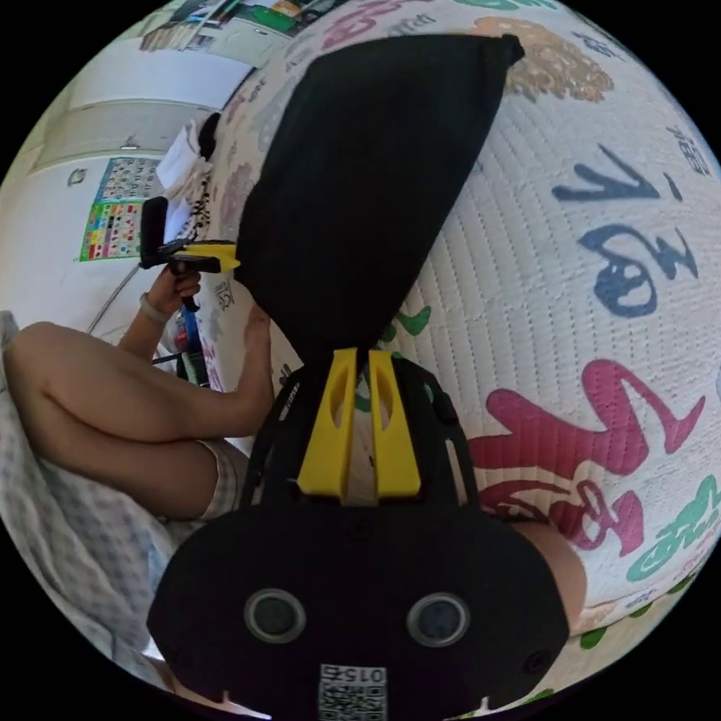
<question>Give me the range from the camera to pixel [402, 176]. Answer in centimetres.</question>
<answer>11.9</answer>
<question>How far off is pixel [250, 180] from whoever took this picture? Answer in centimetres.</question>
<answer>25.8</answer>
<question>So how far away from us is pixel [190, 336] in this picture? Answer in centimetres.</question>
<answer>104.3</answer>
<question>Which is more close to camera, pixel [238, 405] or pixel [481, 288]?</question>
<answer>pixel [481, 288]</answer>
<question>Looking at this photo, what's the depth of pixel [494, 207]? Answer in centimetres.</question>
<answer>10.3</answer>
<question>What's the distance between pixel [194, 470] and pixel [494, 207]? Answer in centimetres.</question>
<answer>38.9</answer>
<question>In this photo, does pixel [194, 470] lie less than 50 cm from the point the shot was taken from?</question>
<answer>Yes</answer>
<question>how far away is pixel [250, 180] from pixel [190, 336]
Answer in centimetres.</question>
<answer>111.0</answer>
